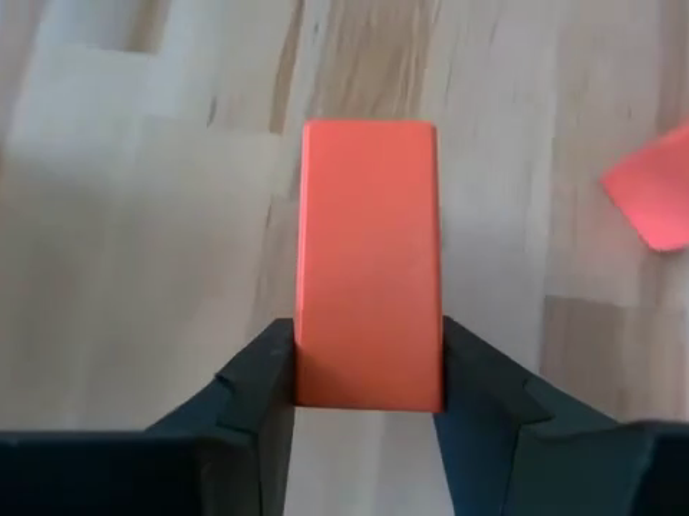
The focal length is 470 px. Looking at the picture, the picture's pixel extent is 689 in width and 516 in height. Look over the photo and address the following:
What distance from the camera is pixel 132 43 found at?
0.156 meters

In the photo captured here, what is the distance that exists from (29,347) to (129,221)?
0.049 meters

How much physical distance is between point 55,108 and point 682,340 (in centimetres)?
21.3

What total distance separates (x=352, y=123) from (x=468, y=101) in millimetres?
74

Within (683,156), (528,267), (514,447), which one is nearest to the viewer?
(514,447)

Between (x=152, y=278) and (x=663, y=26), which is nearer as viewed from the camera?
(x=152, y=278)

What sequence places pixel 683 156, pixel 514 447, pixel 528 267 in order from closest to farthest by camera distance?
pixel 514 447 < pixel 683 156 < pixel 528 267

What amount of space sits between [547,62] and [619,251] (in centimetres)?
6.7

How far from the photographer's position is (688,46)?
16.3 cm

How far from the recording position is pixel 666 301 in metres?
0.146

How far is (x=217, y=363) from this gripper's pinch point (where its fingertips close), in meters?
0.052

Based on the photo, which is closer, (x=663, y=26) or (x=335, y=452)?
(x=335, y=452)

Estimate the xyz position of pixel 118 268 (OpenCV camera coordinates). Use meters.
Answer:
(-0.071, 0.003, 0.141)

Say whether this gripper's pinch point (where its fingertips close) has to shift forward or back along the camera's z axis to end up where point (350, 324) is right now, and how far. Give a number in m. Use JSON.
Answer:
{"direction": "back", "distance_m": 0.019}

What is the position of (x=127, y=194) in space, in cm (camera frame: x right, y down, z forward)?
(-7.0, -2.1, 14.6)

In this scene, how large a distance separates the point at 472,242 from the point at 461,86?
0.175 ft

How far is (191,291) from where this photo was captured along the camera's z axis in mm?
141

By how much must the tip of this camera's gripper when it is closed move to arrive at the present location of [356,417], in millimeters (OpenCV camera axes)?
(-1, 27, 27)

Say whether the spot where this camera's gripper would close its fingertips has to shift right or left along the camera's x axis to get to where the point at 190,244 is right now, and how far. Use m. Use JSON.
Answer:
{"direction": "left", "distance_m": 0.053}

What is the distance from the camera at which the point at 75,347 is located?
0.448 feet

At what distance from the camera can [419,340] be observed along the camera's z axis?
9.0cm

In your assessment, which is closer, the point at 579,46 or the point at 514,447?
the point at 514,447

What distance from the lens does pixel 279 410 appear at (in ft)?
0.265

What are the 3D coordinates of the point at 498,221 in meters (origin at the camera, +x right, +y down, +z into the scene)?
(0.048, -0.011, 0.149)

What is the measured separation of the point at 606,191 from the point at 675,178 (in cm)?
2.5

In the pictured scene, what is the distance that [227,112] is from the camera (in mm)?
152

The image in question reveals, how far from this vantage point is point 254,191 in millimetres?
148
